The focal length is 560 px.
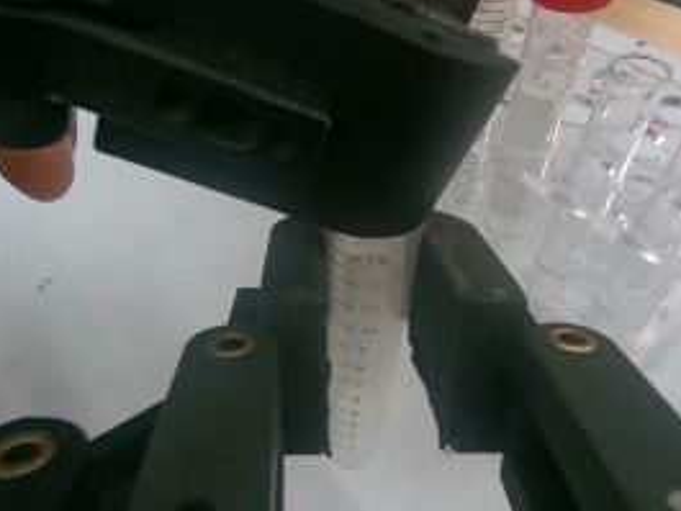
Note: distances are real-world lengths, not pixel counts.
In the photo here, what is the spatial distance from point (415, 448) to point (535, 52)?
0.418ft

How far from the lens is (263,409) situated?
0.060m

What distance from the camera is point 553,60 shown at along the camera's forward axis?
0.151 meters

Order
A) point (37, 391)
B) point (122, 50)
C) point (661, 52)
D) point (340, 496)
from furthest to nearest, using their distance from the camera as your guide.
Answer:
point (661, 52), point (37, 391), point (340, 496), point (122, 50)

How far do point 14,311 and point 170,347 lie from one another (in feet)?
0.236

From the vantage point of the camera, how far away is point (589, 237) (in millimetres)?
166

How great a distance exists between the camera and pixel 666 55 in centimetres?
34.3

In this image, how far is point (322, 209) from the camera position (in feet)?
0.227

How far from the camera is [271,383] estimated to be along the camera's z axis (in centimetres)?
6.4

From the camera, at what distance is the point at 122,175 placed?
28.4 centimetres

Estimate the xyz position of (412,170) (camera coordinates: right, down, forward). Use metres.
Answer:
(0.008, -0.010, 0.066)

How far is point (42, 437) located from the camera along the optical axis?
59 mm

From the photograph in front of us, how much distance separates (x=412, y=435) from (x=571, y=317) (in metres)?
0.069

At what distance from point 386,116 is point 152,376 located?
0.174m

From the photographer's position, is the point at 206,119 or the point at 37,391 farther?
the point at 37,391

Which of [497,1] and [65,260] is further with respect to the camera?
[65,260]

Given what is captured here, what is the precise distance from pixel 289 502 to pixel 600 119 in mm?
157

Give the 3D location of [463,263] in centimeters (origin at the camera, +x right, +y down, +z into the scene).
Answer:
(1.8, 0.1, 8.3)

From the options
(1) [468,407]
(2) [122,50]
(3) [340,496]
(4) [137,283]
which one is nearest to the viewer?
(2) [122,50]

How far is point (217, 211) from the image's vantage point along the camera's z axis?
0.868 feet

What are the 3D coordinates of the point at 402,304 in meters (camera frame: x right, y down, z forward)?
(0.010, 0.008, 0.095)

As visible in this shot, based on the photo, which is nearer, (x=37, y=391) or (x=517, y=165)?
(x=517, y=165)

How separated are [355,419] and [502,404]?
42 millimetres
